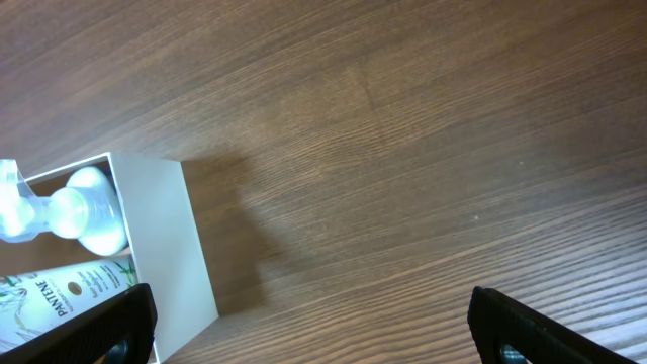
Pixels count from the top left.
Tell me the distance from the camera to the spot at pixel (493, 149). A rough figure will do.
Answer:
32 cm
Tell me the distance from the camera to the square cream-white cardboard box at (187, 243). A rough figure will do.
Answer:
35 cm
Tell me the distance from the camera to the white plastic tube at (61, 293). A rough figure will do.
Answer:
24 cm
Tell me the distance from the camera to the spot at pixel (54, 60). A rough figure will do.
Answer:
42 cm
Tell me the distance from the camera to the spot at pixel (400, 197). A rough figure will do.
Answer:
34 cm
Tell me the distance from the camera to the spot at pixel (114, 99). A rough figure will do.
Answer:
40 cm
What's the camera's distance to the spot at pixel (189, 254)? A rough figure will do.
Answer:
35 cm
From where this photo was taken, how far away is the spot at pixel (463, 211)? A rough figure will do.
Answer:
33 cm
